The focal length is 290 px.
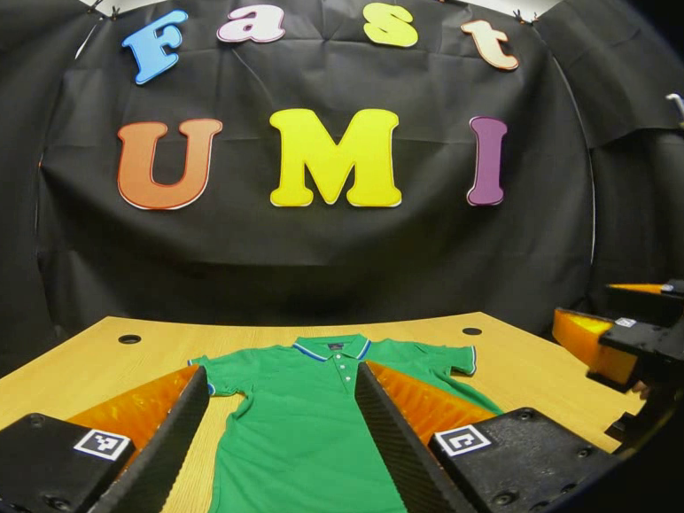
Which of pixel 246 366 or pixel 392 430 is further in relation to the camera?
pixel 246 366

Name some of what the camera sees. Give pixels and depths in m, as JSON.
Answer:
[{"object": "green polo shirt", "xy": [295, 435], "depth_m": 0.320}, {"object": "wooden table", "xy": [91, 373], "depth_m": 0.327}]

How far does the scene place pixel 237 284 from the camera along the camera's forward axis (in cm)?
70.1

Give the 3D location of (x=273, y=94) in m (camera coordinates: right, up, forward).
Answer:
(-0.167, 0.501, 0.639)

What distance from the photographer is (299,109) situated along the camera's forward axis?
0.656 metres

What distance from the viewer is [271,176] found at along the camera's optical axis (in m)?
0.679

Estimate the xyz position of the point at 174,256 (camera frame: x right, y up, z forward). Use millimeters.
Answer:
(-434, -6, 651)

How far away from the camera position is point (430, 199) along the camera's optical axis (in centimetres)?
71.0

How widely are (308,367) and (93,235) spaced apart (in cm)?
72.2

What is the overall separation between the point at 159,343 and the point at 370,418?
0.583m

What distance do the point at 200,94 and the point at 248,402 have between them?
2.824 ft

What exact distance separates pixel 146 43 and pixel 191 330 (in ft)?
3.476

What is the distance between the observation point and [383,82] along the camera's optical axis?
25.31 inches

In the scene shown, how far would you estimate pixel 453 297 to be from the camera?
803 millimetres

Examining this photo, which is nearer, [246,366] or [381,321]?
[246,366]

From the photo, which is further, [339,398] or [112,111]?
[112,111]

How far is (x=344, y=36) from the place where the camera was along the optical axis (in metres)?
0.610

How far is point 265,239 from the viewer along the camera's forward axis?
2.272 feet
